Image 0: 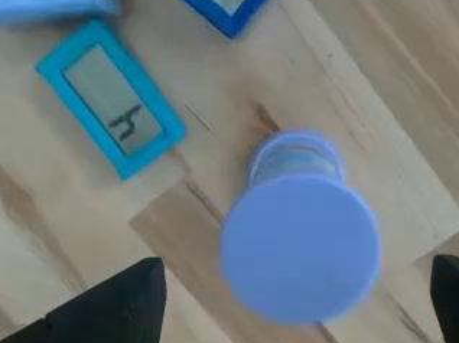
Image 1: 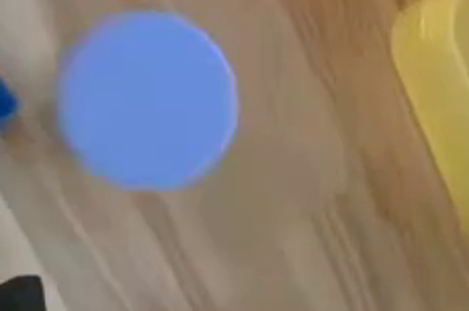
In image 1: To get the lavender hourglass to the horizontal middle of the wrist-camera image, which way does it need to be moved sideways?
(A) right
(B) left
(A)
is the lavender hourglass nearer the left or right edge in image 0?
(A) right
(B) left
(A)
